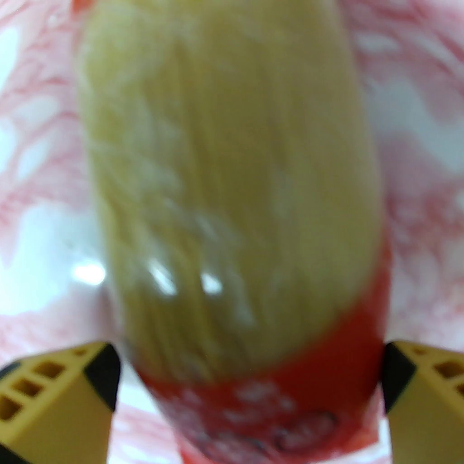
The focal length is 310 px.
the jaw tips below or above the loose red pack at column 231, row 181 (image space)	below
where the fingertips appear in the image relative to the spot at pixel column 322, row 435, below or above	above
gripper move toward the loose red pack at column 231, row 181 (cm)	left by 0.6, then up by 6.3, then forward by 0.2
